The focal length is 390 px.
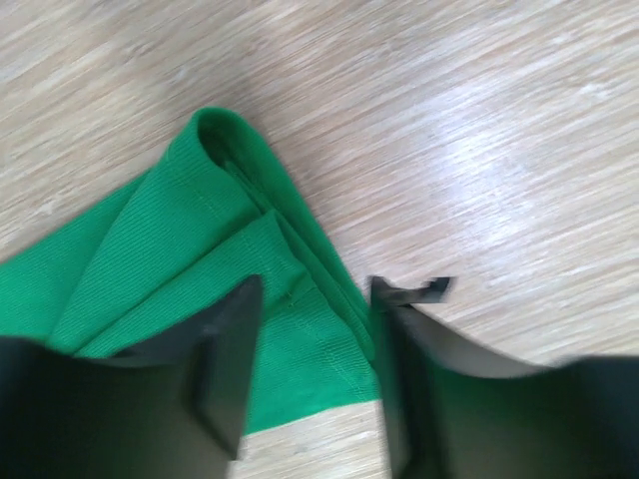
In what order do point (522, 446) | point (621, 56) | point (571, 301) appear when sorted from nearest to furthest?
point (522, 446) → point (621, 56) → point (571, 301)

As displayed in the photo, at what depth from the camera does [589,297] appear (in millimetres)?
199

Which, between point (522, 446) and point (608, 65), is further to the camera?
point (608, 65)

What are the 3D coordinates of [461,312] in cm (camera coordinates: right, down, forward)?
(7.4, 3.9, 20.4)

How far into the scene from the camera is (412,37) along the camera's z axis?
0.16 metres

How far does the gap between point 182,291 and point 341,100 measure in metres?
0.11

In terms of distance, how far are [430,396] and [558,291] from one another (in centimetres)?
16.8

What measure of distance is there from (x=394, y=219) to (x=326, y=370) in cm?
8.4

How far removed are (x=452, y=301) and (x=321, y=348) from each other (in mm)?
72

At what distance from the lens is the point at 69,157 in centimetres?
18.2

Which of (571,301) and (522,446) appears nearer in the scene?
(522,446)

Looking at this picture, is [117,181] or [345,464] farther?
[345,464]

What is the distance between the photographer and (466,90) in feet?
0.55

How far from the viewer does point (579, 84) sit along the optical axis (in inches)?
6.50

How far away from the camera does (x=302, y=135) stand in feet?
0.58

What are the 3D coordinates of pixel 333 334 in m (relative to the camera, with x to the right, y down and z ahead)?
(0.006, 0.047, 0.190)

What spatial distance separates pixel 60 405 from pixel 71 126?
0.18 metres

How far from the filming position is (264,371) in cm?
20.3

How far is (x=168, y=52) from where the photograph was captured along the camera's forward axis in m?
0.17

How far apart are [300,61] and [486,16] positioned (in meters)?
0.08

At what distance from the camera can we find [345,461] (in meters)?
0.24

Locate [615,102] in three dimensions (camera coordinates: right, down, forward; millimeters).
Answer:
(127, -59, 167)

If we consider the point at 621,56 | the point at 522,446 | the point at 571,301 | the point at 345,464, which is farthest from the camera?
the point at 345,464
